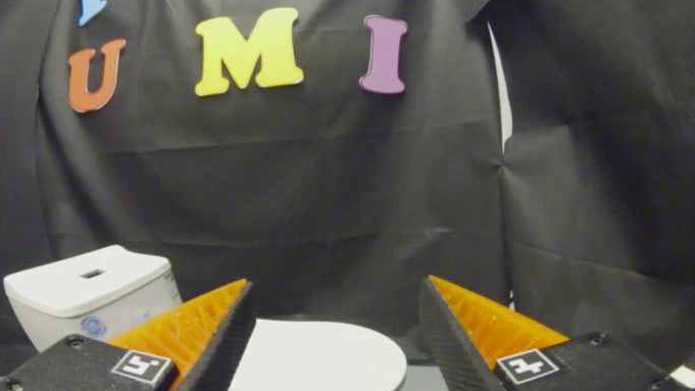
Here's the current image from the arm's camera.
| the tank at (89, 289) observed depth | 394 millimetres |
| d(the tank at (89, 289), point (449, 96)) | 1105 millimetres |
| point (303, 36) depth (from camera) | 984 millimetres |
| Euclidean point (136, 55)–point (473, 20) | 1263 millimetres |
| est. distance point (503, 77) to point (253, 269) | 1138 millimetres |
| depth at point (473, 20) | 869 millimetres |
| range point (303, 36) to point (350, 53) | 178 millimetres |
